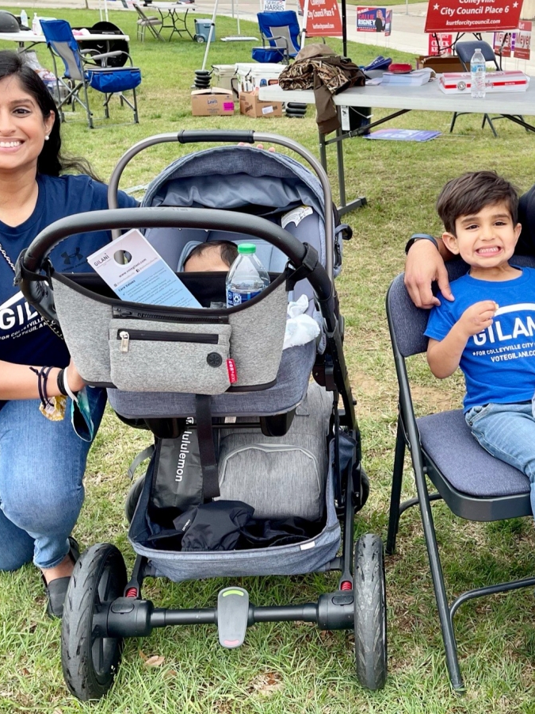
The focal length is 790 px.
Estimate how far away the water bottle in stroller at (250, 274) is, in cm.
182.1
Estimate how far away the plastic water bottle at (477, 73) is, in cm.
522.3
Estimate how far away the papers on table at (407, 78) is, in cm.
588.3
